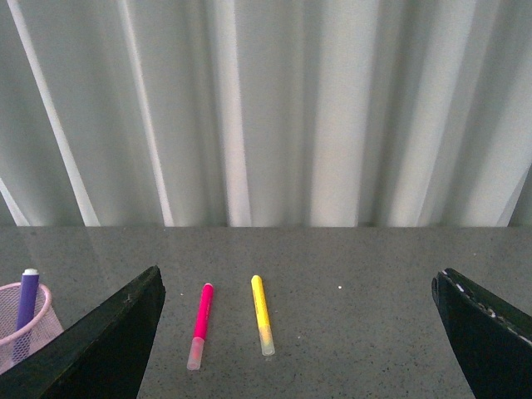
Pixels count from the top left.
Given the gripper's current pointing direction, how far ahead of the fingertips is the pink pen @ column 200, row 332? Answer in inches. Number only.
8.2

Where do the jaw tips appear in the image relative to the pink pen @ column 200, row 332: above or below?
Above

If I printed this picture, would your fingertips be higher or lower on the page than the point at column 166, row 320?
Higher

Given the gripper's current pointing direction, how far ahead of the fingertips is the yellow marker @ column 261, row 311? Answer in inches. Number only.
9.5

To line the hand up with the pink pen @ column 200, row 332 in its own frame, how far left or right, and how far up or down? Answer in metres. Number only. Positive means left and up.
0.093, -0.286

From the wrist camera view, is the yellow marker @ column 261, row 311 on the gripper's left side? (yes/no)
Yes

